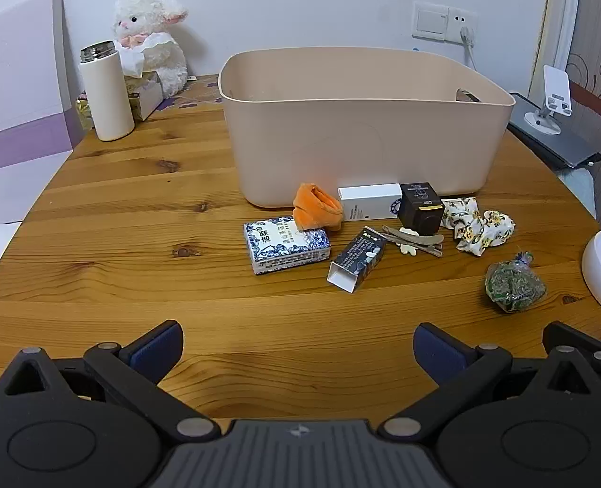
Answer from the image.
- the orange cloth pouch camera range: 10.9 inches
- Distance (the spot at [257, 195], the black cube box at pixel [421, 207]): 6.0 inches
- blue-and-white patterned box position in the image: [285, 244]
